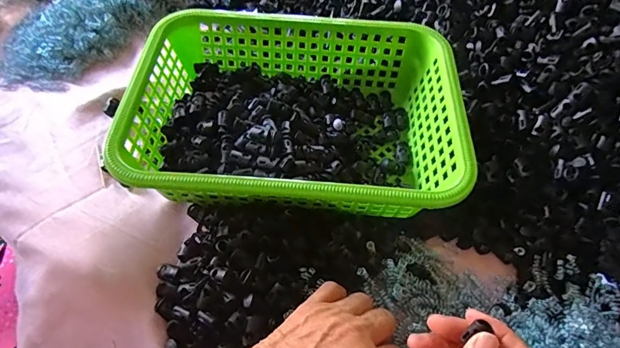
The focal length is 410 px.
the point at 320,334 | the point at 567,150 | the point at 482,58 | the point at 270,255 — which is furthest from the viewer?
the point at 482,58

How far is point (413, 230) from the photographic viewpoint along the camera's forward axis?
1.291 ft

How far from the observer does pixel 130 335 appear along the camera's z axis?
0.312 meters

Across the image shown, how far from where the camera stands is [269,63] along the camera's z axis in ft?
1.512

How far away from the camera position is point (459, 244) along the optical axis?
0.391m

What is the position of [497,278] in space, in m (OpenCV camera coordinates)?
(0.169, 0.094, 0.373)

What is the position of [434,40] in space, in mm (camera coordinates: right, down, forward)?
(125, -134, 421)

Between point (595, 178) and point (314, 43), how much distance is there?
0.294 m

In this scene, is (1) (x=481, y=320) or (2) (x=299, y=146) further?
(2) (x=299, y=146)

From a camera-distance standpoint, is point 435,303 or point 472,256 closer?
point 435,303

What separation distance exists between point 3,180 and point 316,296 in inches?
12.83

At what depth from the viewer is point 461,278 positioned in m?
0.367

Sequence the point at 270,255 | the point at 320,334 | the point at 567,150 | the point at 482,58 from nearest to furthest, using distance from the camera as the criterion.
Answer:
the point at 320,334 → the point at 270,255 → the point at 567,150 → the point at 482,58

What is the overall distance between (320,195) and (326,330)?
3.92 inches

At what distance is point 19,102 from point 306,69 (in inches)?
12.84

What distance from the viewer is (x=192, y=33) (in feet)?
1.432

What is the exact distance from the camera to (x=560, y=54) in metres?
0.385

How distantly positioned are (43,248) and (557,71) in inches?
18.88

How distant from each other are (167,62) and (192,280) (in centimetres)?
22.1

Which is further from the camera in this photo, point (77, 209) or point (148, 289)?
point (77, 209)

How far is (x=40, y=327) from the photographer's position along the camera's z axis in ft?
1.028

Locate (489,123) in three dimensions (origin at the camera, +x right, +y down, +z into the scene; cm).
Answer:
(16.8, -4.7, 39.1)

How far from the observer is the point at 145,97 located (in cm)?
37.6
